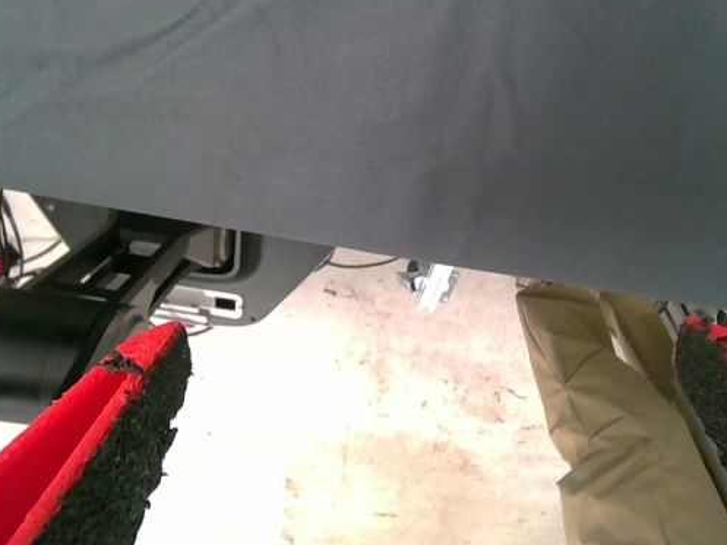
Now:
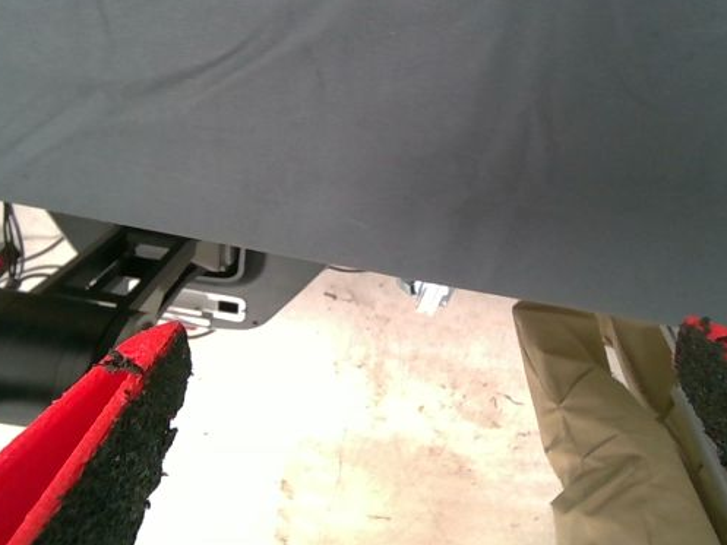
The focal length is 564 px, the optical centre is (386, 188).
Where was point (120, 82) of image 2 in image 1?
[73, 53]
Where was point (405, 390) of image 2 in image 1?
[408, 386]
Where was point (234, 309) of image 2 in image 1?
[231, 305]
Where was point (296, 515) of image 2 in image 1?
[302, 513]
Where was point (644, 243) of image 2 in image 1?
[617, 210]
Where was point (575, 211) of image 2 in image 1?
[545, 177]
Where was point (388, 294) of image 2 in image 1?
[388, 290]
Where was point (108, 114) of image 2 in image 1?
[64, 87]
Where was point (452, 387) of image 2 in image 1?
[455, 382]
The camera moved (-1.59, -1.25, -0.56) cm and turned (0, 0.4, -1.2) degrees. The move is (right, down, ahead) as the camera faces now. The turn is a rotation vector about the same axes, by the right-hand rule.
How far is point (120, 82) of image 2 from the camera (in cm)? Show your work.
Match in image 1: (73, 53)
Lens distortion: small
Corrected for the turn = (73, 53) rotated by (0, -0.4, 1.2) degrees = (71, 46)
Parallax in x = 71 - 120 = -49 px
Pixels from centre = 71 - 386 = -315 px
Depth = (focal length × move right - pixels from centre × move ahead) / parallax = (564 × (-1.59) - (-315) × (-0.56)) / (-49) = (-896.76 - 176.4) / (-49) = -1073.16 / (-49) = 21.9 cm
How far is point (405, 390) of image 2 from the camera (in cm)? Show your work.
Match in image 1: (408, 386)
Lens distortion: small
Corrected for the turn = (408, 386) rotated by (0, -0.4, 1.2) degrees = (400, 386)
Parallax in x = 400 - 405 = -5 px, too small to triangulate
Estimated depth ≈ 172.6 cm
